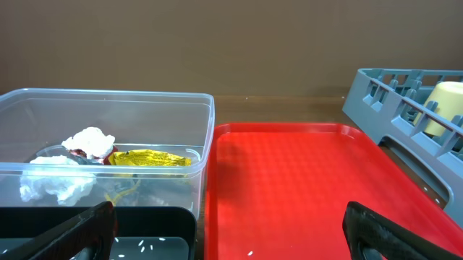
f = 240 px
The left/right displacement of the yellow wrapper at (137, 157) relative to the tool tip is thirteen centimetres to the left.
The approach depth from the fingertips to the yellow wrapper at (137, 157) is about twenty centimetres.
